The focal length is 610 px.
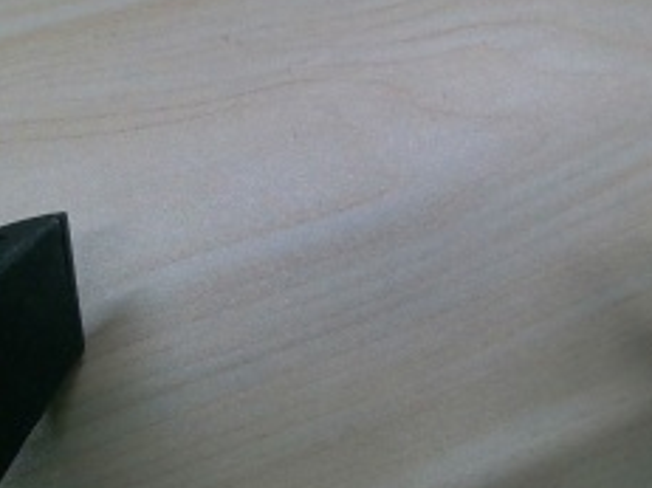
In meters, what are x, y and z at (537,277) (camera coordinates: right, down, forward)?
(0.036, 0.006, 0.104)

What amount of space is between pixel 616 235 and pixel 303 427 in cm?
6.3

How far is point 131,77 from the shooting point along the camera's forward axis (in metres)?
0.12

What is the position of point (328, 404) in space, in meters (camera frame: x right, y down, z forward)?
(0.000, 0.025, 0.096)

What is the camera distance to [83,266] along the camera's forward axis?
10.5 cm

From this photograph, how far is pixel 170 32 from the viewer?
0.409ft

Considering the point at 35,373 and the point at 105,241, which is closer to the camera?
the point at 35,373

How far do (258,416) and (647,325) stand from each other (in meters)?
0.06

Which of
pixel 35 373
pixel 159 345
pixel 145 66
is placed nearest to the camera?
pixel 35 373

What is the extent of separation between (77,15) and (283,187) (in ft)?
0.20

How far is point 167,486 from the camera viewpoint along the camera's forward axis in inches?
3.59

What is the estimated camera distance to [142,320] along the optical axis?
101mm

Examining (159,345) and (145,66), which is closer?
(159,345)

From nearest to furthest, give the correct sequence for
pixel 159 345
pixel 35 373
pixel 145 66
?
pixel 35 373, pixel 159 345, pixel 145 66

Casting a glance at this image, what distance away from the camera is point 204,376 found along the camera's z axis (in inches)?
3.83

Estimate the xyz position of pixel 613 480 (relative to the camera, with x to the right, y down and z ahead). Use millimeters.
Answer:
(42, 35, 92)

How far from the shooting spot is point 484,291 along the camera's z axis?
0.10m

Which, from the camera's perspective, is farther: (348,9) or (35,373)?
(348,9)

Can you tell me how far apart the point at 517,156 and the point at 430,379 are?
0.147 ft

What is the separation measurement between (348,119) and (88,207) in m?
0.05

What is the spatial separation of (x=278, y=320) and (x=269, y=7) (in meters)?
0.07

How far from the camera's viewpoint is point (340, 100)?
0.12m

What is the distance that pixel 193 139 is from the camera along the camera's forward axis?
11.4cm
